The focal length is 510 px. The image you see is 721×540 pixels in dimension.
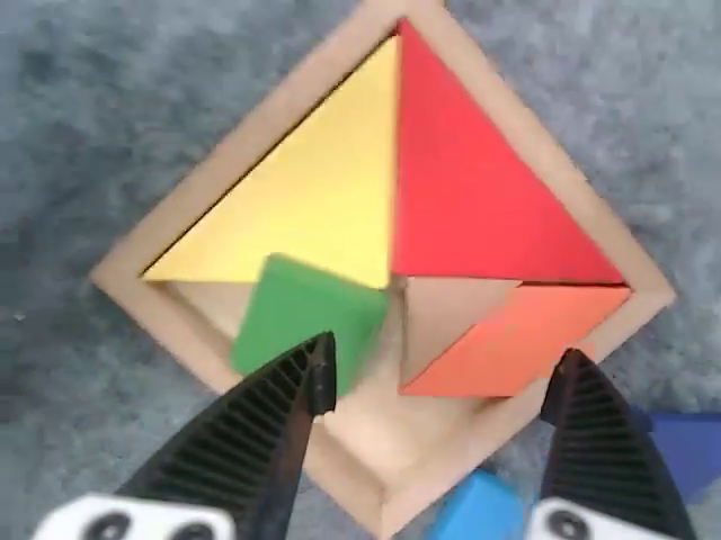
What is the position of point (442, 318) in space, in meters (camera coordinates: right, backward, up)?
(0.026, -0.151, -0.017)

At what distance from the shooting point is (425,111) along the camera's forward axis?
0.139 meters

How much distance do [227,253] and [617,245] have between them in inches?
4.42

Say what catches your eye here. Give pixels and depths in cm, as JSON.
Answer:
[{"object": "square wooden tray", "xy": [242, 155], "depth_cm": 13.9}]

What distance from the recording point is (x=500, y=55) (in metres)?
0.146

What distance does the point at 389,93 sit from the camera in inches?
5.45

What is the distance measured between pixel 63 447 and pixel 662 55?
8.55 inches

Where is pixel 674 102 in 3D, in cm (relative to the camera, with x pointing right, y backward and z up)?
(9.4, -15.1, 4.7)

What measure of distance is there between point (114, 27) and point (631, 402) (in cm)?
19.3

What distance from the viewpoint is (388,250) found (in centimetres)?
14.6

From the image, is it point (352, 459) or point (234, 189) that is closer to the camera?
point (234, 189)

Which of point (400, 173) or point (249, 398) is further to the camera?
point (400, 173)

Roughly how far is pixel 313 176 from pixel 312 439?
0.081m

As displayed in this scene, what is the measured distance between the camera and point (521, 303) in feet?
0.494

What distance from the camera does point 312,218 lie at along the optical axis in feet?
0.473

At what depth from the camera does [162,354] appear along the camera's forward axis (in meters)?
0.158

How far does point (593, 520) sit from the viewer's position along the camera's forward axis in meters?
0.071
